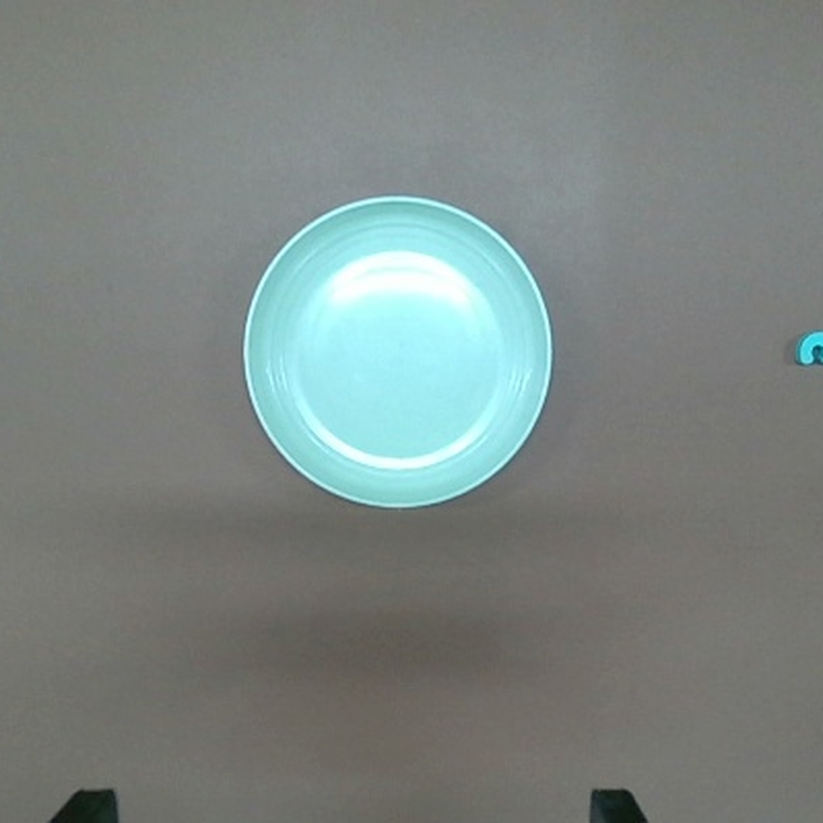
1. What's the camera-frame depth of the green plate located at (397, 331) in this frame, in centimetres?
around 53.0 cm
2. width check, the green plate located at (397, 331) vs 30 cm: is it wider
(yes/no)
no
